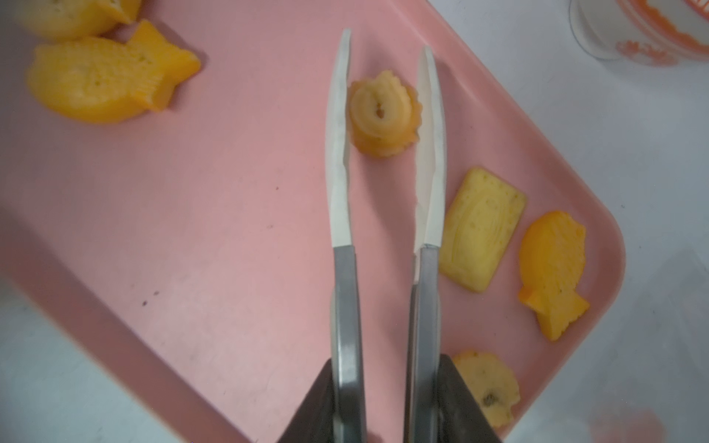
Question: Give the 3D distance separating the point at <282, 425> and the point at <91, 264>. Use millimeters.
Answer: ~120mm

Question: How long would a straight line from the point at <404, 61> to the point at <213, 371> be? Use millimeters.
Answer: ~184mm

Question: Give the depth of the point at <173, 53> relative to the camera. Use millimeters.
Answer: ~118mm

